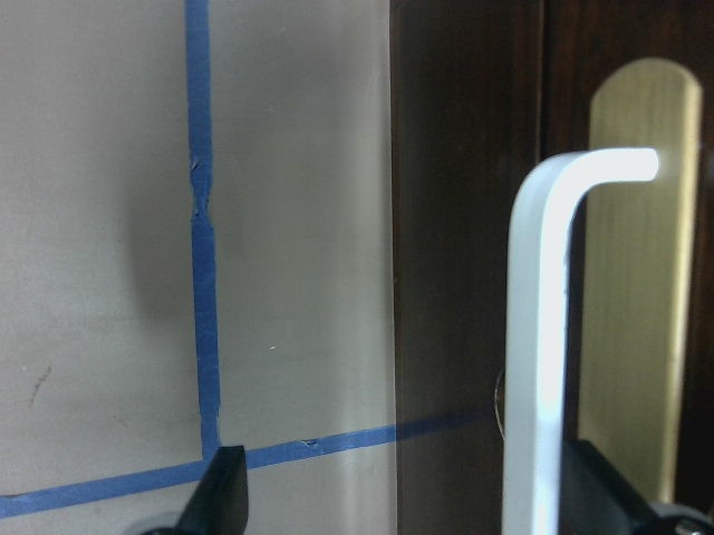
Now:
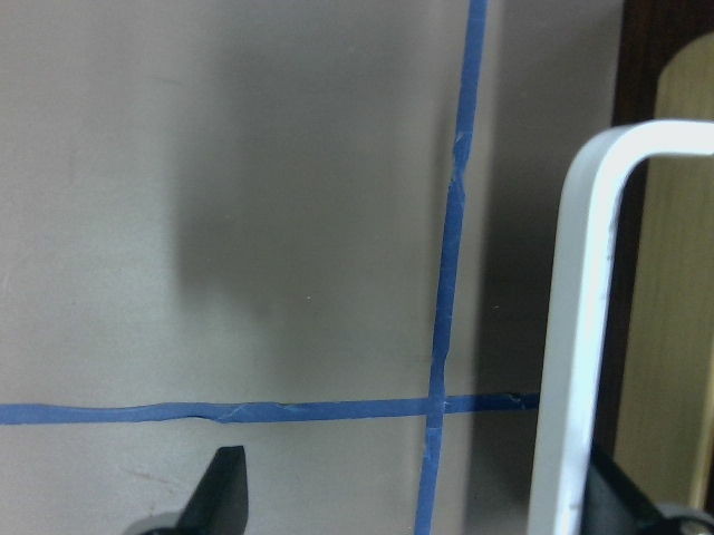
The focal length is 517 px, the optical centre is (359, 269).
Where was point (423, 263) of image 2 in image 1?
[172, 310]
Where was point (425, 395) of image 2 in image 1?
[198, 458]
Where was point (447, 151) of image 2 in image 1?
[183, 179]
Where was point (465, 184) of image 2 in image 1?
[212, 215]
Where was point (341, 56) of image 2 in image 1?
[24, 80]
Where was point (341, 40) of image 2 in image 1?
[21, 61]
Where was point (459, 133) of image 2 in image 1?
[194, 159]
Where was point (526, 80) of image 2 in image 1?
[270, 93]
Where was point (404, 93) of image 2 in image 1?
[115, 117]
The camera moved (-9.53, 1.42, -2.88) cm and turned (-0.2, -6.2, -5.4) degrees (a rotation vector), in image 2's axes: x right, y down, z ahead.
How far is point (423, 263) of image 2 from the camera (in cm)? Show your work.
Match in image 1: (172, 310)
Lens distortion: small
With the camera's turn undone = (172, 310) rotated by (0.2, 6.2, 5.4) degrees = (230, 292)
Disparity in x = 230 - 423 = -193 px
Pixels from centre = 230 - 359 = -129 px
Depth = (focal length × move right - pixels from centre × move ahead) / disparity = (517 × (-9.53) - (-129) × (-2.88)) / (-193) = (-4927.01 - 371.52) / (-193) = -5298.53 / (-193) = 27.5 cm
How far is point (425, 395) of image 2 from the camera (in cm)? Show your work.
Match in image 1: (198, 458)
Lens distortion: small
With the camera's turn undone = (198, 458) rotated by (0.2, 6.2, 5.4) degrees = (241, 438)
Disparity in x = 241 - 425 = -184 px
Pixels from centre = 241 - 359 = -118 px
Depth = (focal length × move right - pixels from centre × move ahead) / disparity = (517 × (-9.53) - (-118) × (-2.88)) / (-184) = (-4927.01 - 339.84) / (-184) = -5266.85 / (-184) = 28.6 cm
